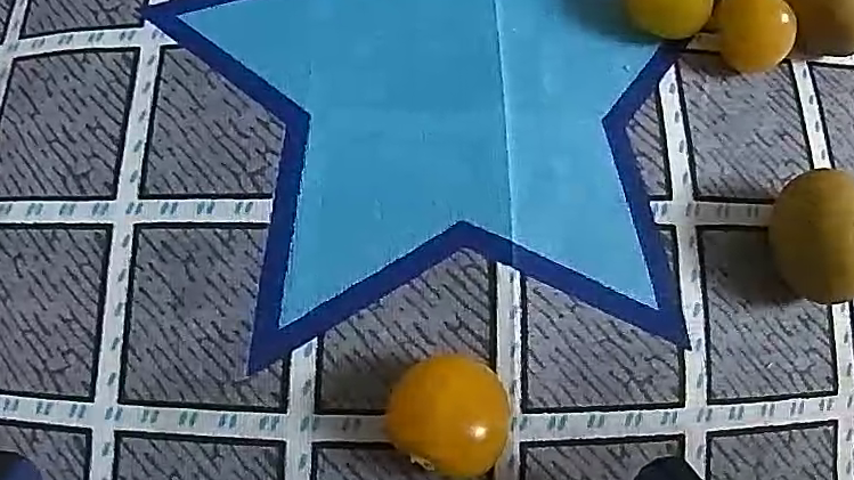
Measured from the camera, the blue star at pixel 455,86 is 14.6cm away.
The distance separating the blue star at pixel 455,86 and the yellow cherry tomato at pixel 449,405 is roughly 7.0cm.
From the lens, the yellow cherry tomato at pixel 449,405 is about 11.4cm away.
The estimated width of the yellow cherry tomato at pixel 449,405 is 2.1cm.
